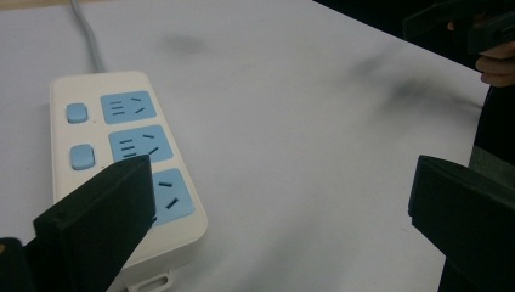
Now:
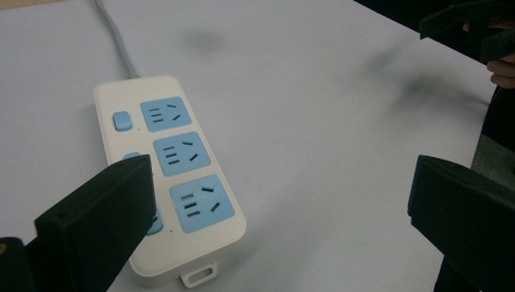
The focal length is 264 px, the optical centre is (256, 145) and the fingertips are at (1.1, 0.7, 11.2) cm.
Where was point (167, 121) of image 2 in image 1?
[128, 113]
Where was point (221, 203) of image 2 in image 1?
[180, 199]
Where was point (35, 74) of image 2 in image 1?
out of view
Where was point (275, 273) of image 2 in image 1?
[244, 283]
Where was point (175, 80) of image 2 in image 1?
[144, 76]
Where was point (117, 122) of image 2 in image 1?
[70, 113]
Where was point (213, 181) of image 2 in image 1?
[173, 176]
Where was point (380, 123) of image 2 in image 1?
[368, 125]
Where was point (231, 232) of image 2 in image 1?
[189, 231]
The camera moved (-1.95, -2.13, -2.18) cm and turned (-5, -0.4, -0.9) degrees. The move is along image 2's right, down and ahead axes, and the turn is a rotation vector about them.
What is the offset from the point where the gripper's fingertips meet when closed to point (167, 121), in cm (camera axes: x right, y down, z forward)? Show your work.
Same point in image 1: (128, 113)
Lens distortion: small
Corrected for the turn = (128, 113) rotated by (5, 0.4, 0.9) degrees = (129, 87)
Parallax in x = 129 - 167 = -38 px
Pixels from centre = 129 - 256 = -127 px
Depth = (focal length * move right - pixels from centre * move ahead) / parallax = (264 * (-1.95) - (-127) * (-2.18)) / (-38) = (-514.8 - 276.86) / (-38) = -791.66 / (-38) = 20.8 cm
Right of the camera = (x - centre x) * depth / focal length = (167 - 256) * 20.8 / 264 = -7.0 cm
Down from the camera = (y - centre y) * depth / focal length = (121 - 145) * 20.8 / 264 = -1.9 cm
Offset = (right, down, depth) - fingertips = (-7.0, -1.9, 20.8) - (1.1, 0.7, 11.2) = (-8.1, -2.6, 9.6) cm
Is that point where the fingertips would close? no
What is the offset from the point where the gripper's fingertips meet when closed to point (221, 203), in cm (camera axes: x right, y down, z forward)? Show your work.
Same point in image 1: (180, 199)
Lens distortion: small
Corrected for the turn = (180, 199) rotated by (5, 0.4, 0.9) degrees = (182, 174)
Parallax in x = 182 - 221 = -39 px
Pixels from centre = 182 - 256 = -74 px
Depth = (focal length * move right - pixels from centre * move ahead) / parallax = (264 * (-1.95) - (-74) * (-2.18)) / (-39) = (-514.8 - 161.32) / (-39) = -676.12 / (-39) = 17.3 cm
Right of the camera = (x - centre x) * depth / focal length = (221 - 256) * 17.3 / 264 = -2.3 cm
Down from the camera = (y - centre y) * depth / focal length = (203 - 145) * 17.3 / 264 = 3.8 cm
Offset = (right, down, depth) - fingertips = (-2.3, 3.8, 17.3) - (1.1, 0.7, 11.2) = (-3.4, 3.1, 6.1) cm
Is that point where the fingertips would close? no
